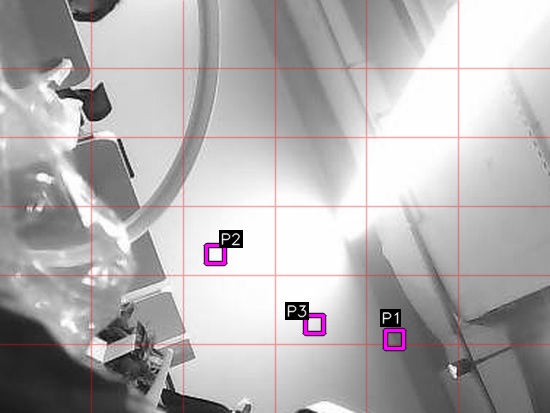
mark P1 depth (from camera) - 5.0 meters
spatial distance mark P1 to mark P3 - 0.7 meters
